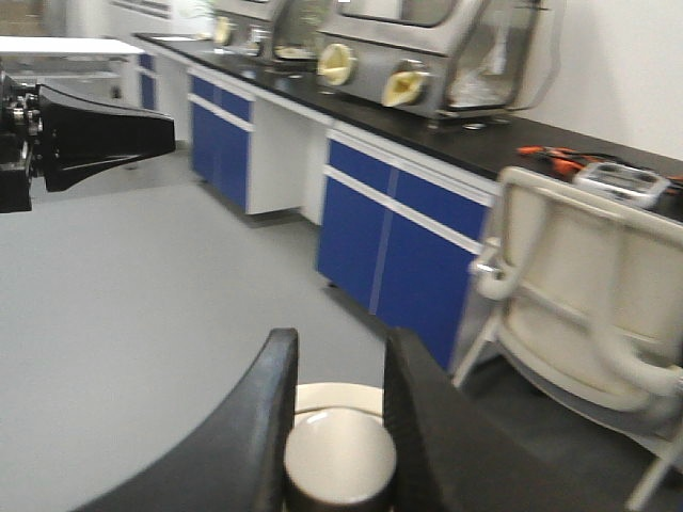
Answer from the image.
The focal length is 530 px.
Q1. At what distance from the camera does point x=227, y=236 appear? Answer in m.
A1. Roughly 2.62 metres.

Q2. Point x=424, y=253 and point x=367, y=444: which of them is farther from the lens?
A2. Point x=424, y=253 is the more distant one.

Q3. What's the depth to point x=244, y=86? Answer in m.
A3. I'd estimate 2.42 metres.

